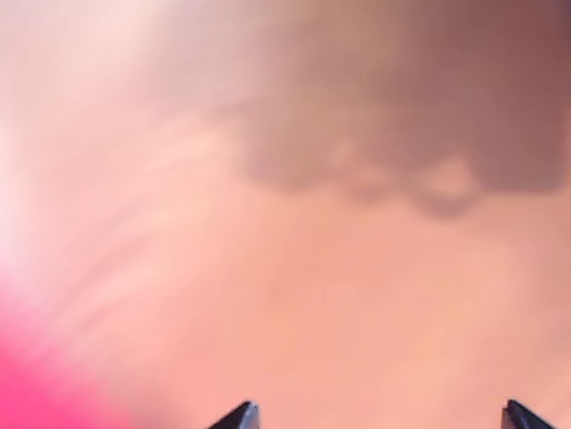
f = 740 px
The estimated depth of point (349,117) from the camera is 31.1 cm.
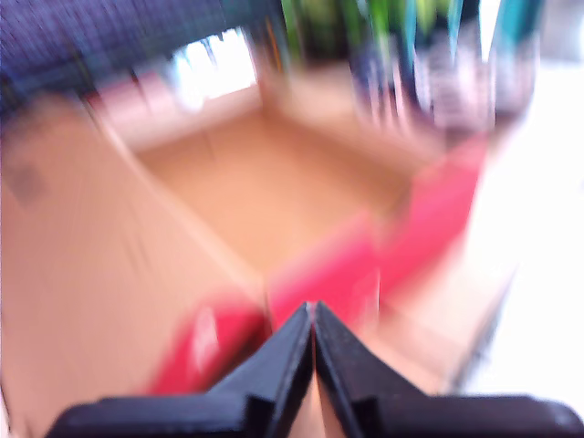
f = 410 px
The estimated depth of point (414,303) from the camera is 36.3 cm.
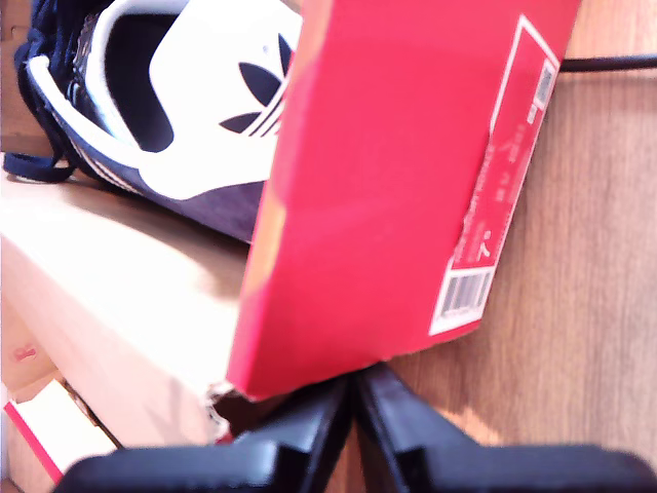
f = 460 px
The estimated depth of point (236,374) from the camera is 8.1 cm.
